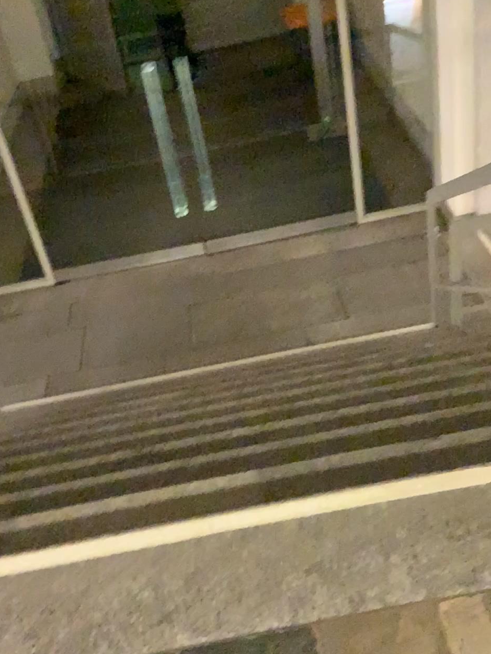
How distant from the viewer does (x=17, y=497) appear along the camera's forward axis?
2.56 m

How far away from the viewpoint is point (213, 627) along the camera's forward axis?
166 cm

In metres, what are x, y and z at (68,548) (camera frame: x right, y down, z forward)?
(-0.40, 0.50, 1.89)

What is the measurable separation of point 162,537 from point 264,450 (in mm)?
718

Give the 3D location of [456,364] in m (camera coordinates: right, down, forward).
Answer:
(0.84, 0.15, 3.31)

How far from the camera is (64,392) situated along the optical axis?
15.4 feet

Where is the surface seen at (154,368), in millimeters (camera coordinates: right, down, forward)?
(-532, 245, 4886)

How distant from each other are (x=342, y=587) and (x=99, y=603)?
1.68 feet

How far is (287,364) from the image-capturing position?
4244mm

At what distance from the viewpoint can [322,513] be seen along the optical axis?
185 centimetres

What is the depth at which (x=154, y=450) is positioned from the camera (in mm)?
2870

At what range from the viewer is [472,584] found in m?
1.64

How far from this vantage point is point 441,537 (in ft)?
5.73

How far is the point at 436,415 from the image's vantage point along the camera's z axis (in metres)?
2.51
